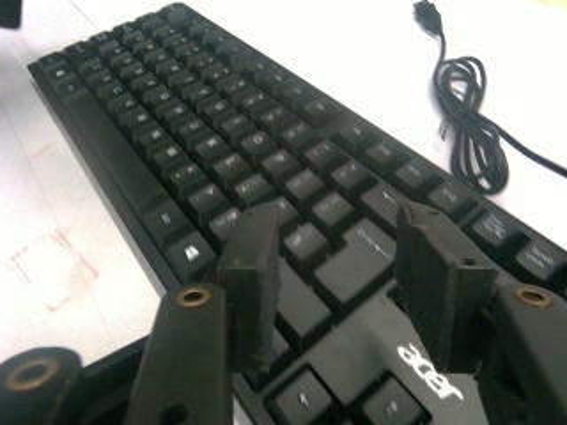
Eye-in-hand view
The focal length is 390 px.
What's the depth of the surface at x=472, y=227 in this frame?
5.9 inches

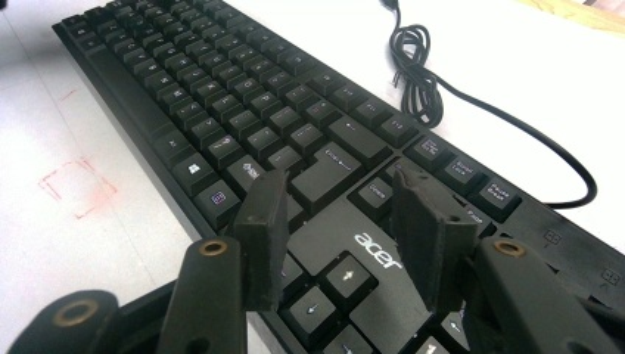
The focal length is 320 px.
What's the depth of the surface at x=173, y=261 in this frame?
6.1 inches

